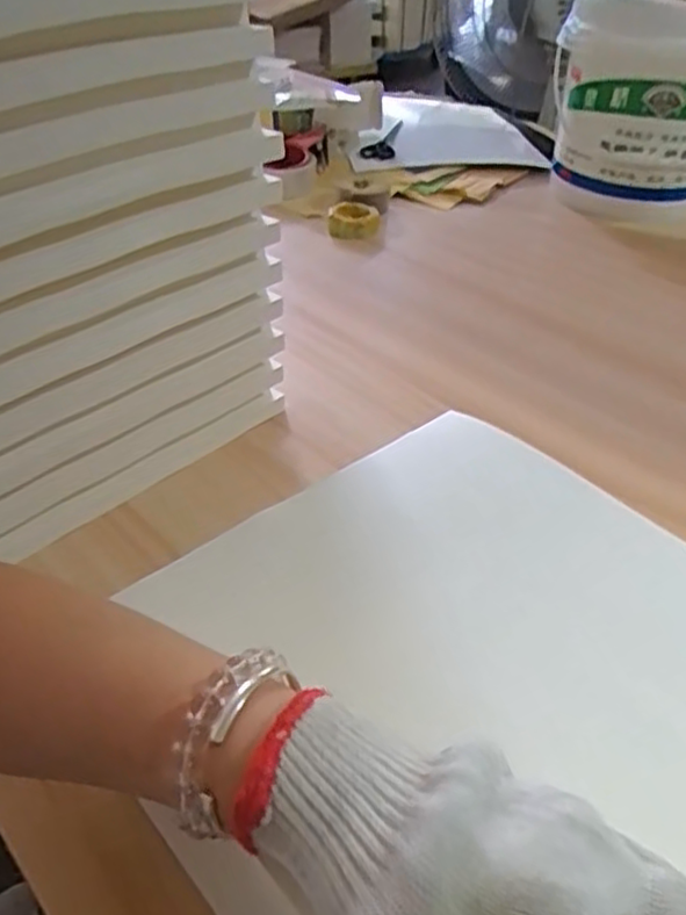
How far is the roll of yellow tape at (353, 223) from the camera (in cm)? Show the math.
Endpoints: (327, 220), (380, 220)
True size ~ 7.0 cm
Apparent size = 380 - 327 = 53 px
Focal length ~ 760 px
Distance from the camera = focal length * true size / apparent size = 760 * 7.0 / 53 = 100.4 cm
